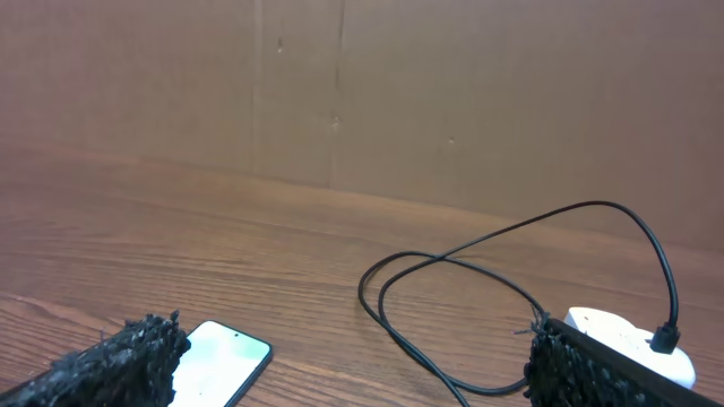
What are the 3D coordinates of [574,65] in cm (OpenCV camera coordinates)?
(30.0, -19.1, 50.7)

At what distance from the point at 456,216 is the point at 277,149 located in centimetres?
32.2

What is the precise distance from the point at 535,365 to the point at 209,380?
0.265 m

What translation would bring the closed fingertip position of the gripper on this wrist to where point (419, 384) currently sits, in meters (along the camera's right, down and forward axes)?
(0.050, 0.115, 0.204)

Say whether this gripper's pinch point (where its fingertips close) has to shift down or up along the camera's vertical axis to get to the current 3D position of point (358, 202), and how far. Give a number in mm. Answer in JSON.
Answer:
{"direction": "up", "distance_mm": 33}

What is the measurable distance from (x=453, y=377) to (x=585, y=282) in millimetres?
251

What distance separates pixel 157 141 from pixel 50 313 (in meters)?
0.412

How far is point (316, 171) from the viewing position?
0.640 meters

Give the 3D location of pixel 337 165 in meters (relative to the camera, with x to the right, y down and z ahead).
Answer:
(-0.036, -0.062, 0.629)

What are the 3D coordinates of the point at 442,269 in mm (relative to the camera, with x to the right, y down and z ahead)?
(103, 83, 450)

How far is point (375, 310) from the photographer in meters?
0.376

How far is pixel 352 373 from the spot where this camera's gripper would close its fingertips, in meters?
0.235

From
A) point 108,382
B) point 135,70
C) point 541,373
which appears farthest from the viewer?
point 135,70

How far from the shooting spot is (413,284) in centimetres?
41.9

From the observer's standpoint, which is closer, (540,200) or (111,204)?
(111,204)

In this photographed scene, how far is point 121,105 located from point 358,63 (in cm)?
44.3

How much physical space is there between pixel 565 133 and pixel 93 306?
0.627m

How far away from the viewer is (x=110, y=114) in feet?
2.205

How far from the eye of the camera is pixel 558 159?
0.558m

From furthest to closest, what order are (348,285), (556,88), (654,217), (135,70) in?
(135,70), (654,217), (556,88), (348,285)

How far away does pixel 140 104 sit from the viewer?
65.4 centimetres

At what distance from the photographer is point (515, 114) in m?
0.546

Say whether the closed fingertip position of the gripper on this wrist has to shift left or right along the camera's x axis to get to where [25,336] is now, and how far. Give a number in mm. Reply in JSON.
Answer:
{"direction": "left", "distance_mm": 284}

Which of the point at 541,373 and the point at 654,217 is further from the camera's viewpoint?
the point at 654,217

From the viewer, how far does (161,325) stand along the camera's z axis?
0.087m

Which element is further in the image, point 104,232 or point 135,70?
point 135,70

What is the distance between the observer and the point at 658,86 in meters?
0.498
